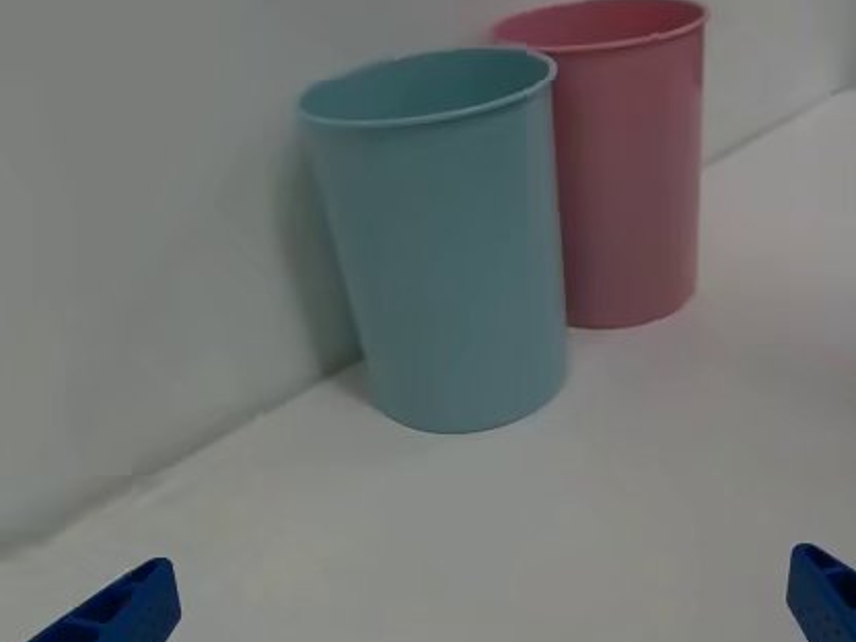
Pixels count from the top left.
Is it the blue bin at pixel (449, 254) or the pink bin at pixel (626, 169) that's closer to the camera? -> the blue bin
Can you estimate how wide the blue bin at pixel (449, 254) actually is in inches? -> 5.8 inches
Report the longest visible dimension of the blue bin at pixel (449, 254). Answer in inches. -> 10.5 inches
